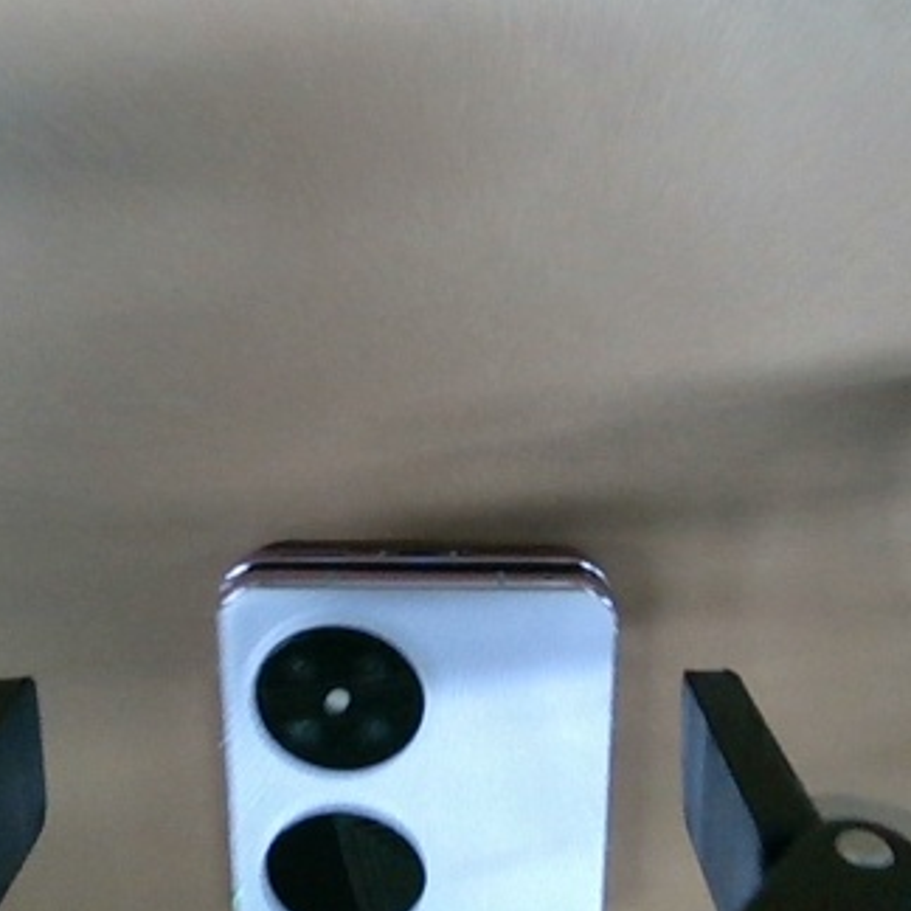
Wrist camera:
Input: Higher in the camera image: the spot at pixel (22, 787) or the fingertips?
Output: the fingertips
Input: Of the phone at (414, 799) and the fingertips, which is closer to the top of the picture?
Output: the fingertips
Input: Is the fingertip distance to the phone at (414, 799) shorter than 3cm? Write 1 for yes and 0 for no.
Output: 0
